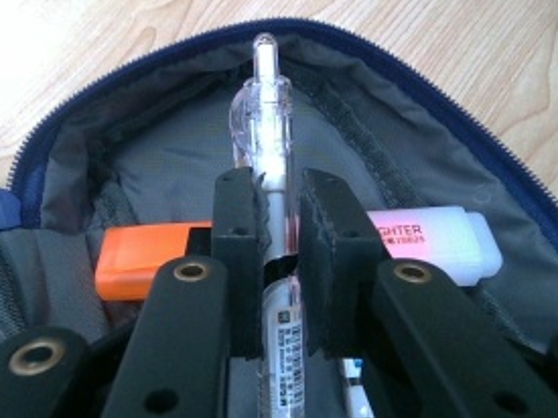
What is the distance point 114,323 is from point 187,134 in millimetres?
72

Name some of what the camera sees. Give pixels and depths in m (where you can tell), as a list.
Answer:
- orange marker [143,260]: 0.132 m
- pink highlighter [437,238]: 0.133 m
- clear pen [272,173]

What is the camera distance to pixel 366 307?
81 mm

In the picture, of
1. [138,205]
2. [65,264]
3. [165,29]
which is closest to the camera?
[65,264]

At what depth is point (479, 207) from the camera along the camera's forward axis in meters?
0.15

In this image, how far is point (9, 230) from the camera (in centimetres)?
12.3

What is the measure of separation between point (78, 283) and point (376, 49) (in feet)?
0.39

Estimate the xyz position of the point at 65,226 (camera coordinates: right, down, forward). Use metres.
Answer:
(-0.070, 0.006, 0.140)

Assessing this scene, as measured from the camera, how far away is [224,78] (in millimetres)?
163

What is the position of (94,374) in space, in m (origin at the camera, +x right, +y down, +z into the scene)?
(-0.026, 0.024, 0.061)

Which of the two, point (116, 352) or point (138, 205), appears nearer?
point (116, 352)

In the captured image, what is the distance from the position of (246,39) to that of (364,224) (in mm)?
86

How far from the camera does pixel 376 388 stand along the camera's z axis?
7.8 centimetres

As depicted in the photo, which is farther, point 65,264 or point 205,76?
point 205,76

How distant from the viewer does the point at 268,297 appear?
100mm

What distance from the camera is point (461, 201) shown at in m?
0.15

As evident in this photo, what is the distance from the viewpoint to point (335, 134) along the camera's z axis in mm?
163

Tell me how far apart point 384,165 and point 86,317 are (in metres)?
0.11
